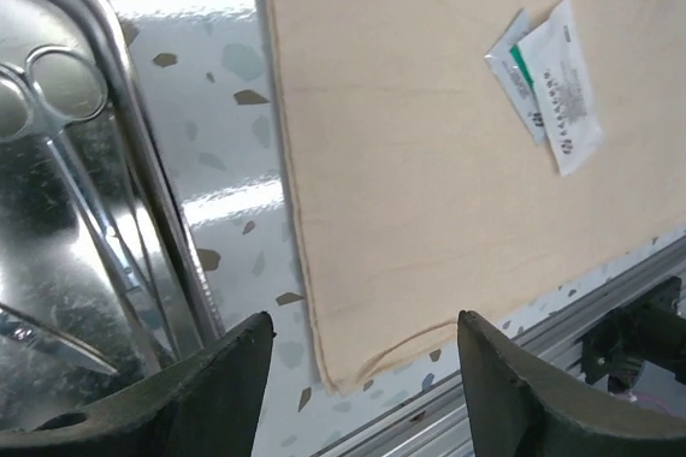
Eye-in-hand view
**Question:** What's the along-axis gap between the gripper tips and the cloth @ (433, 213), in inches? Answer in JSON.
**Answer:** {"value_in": 6.1}

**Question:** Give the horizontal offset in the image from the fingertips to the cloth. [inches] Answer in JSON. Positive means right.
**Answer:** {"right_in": 1.5}

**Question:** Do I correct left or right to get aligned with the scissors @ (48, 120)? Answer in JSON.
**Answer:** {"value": "left"}

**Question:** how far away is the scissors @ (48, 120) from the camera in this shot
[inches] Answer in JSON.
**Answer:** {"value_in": 7.6}

